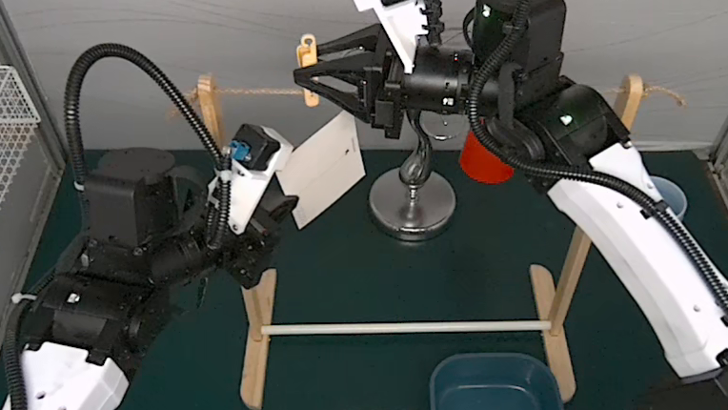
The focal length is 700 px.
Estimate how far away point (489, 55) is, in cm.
55.4
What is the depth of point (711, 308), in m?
0.517
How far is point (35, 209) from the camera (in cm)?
118.5
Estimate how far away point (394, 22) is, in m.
0.568
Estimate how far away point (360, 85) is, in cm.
59.3
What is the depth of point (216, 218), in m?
0.612
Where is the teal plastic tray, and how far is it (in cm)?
(515, 399), 94.1 cm
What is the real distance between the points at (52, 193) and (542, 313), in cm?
83.3
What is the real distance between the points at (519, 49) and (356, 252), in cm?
25.9
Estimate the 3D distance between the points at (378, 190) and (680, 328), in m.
0.692
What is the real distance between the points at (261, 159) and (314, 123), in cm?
9.3
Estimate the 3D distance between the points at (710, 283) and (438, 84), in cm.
26.4
